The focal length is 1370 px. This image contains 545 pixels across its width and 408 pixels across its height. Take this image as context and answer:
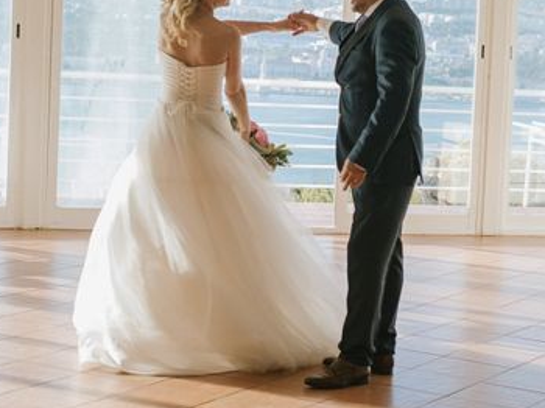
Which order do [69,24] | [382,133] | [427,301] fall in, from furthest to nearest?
[69,24] > [427,301] > [382,133]

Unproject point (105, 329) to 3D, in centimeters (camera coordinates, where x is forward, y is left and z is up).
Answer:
(569, 69, -52)

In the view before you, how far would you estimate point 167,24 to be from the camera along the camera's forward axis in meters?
5.88

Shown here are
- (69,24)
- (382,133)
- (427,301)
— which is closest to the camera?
(382,133)

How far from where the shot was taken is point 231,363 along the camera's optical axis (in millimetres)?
5681

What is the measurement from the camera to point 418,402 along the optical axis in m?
5.35

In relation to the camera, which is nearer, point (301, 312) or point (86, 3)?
point (301, 312)

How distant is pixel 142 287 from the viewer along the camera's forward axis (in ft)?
18.5

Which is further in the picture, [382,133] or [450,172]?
[450,172]

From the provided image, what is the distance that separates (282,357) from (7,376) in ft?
3.66

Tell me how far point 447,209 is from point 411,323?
349 centimetres

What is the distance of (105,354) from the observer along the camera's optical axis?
5.68 m

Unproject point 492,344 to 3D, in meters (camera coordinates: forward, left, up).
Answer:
(6.44, -1.04, -0.67)

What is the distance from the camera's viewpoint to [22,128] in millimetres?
9469

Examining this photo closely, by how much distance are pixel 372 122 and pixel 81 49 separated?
4613 mm

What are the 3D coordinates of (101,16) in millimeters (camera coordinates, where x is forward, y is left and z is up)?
(9542, 1189, 1309)

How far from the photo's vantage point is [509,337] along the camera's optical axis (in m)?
6.63

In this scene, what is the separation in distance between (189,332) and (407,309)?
1878mm

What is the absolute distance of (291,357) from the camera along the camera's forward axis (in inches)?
225

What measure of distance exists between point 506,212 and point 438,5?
1651 mm

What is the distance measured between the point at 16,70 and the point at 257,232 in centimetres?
415

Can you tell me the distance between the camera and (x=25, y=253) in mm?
8445

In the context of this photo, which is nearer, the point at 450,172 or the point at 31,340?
the point at 31,340
